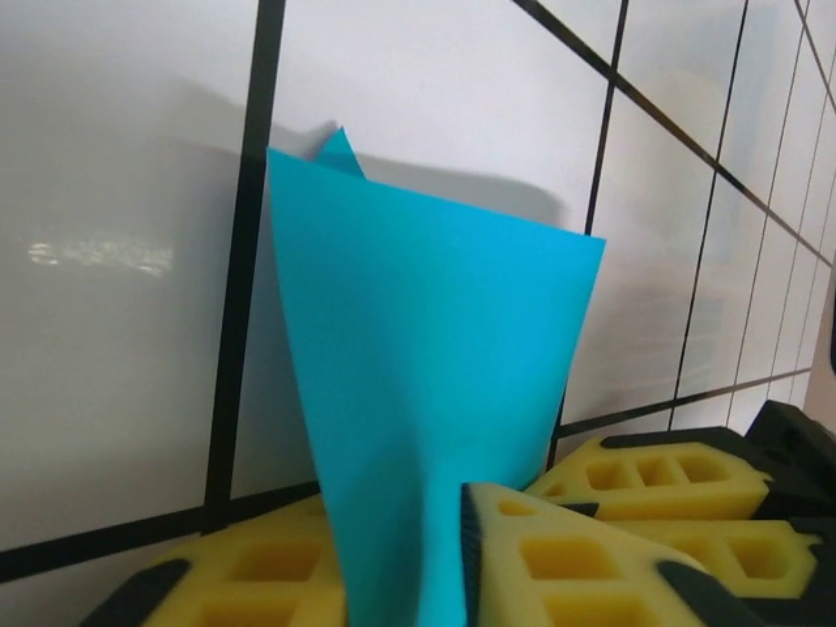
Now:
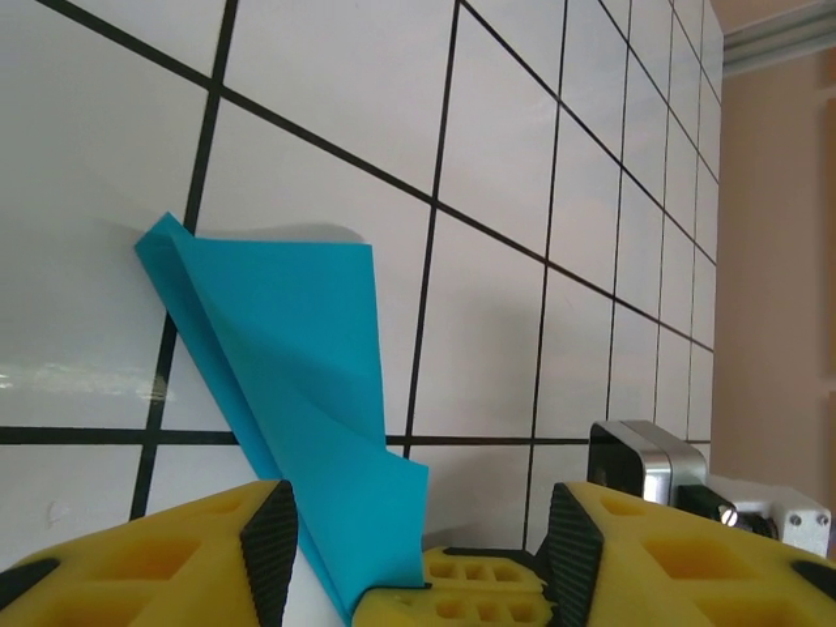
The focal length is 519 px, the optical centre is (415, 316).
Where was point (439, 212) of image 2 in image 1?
[617, 92]
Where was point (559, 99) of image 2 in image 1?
out of view
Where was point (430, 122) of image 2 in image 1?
out of view
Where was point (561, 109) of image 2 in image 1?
out of view
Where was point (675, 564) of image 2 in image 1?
on the gripper
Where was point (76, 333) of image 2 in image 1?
[54, 360]
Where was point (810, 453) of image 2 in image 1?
out of view
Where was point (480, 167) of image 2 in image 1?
[668, 18]
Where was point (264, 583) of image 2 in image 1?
on the gripper
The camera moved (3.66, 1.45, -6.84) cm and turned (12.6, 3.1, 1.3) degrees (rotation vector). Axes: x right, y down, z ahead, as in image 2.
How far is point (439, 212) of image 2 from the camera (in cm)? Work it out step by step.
Same point in image 1: (617, 92)
Lens distortion: small
With the camera's turn undone = (617, 92) rotated by (-12.6, -3.1, -1.3) degrees = (570, 217)
Disparity in x = 570 - 439 = 131 px
Pixels from centre = 570 - 415 = 155 px
Depth = (focal length * move right - pixels from centre * move ahead) / disparity = (519 * 3.66 - 155 * (-6.84)) / 131 = (1899.54 - (-1060.2)) / 131 = 2959.74 / 131 = 22.6 cm
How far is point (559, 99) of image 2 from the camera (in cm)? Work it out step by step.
Same point in image 1: out of view, so can't triangulate
Depth: about 30.9 cm
